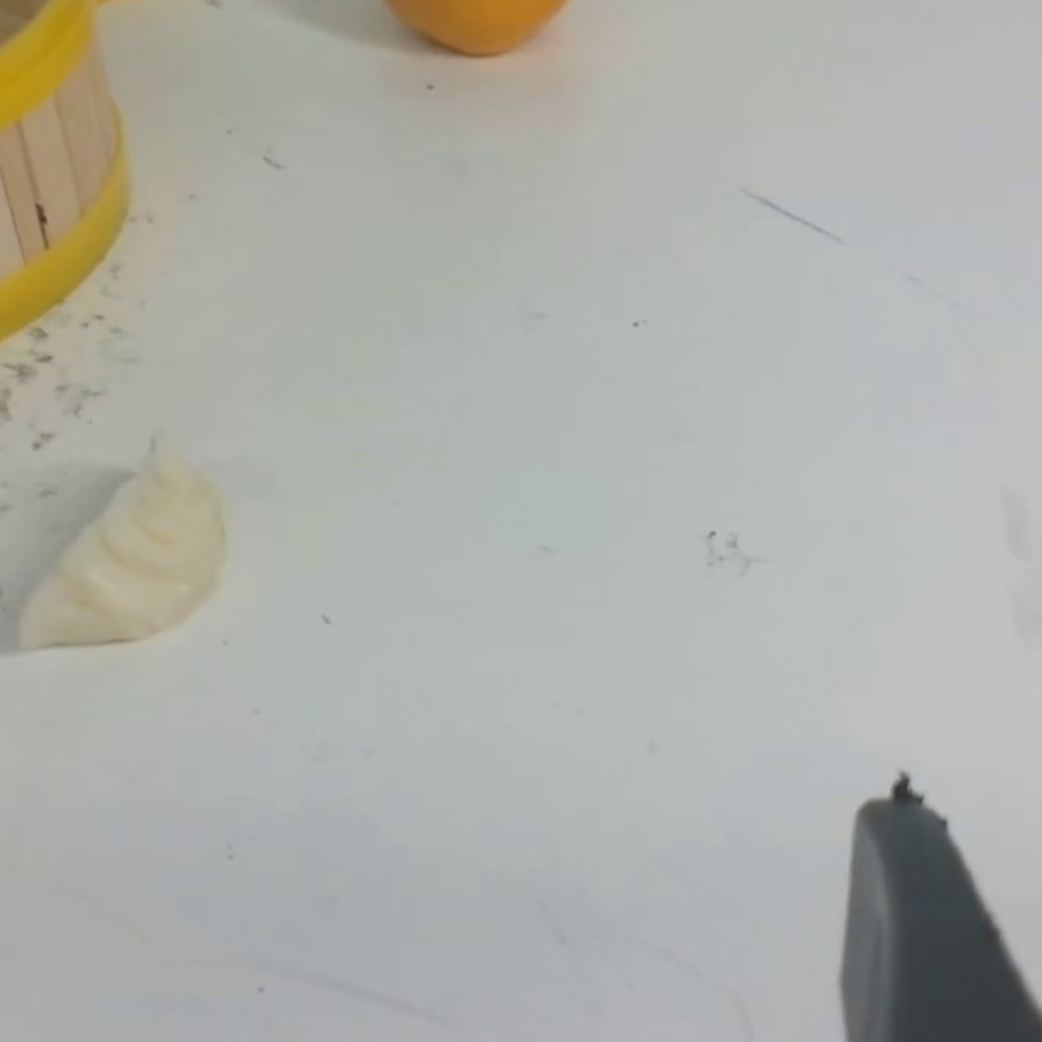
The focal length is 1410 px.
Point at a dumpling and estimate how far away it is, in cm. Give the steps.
Pixel: (133, 578)
Edges: (80, 644), (208, 481)
Apparent size = sqrt((208 - 80)^2 + (644 - 481)^2) = 207 px
Real size ≈ 4.4 cm
Distance = focal length * real size / apparent size = 1410 * 4.4 / 207 = 30.0 cm
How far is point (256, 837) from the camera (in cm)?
25.9
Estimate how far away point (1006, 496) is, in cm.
32.7
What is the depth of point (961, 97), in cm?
47.4
